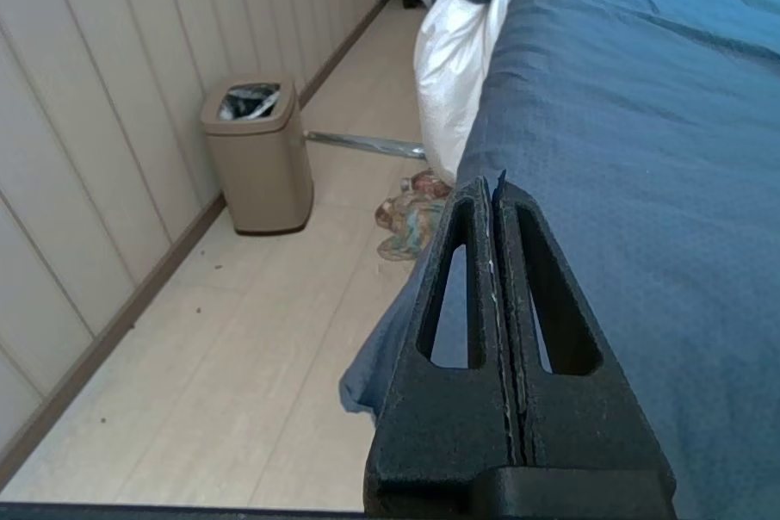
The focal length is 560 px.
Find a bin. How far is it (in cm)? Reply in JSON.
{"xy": [257, 146], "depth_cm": 96.5}
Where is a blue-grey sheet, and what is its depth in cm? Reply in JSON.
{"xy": [736, 109], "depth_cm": 48.7}
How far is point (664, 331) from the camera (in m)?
0.338
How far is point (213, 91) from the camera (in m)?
1.036
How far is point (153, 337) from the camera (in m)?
0.887
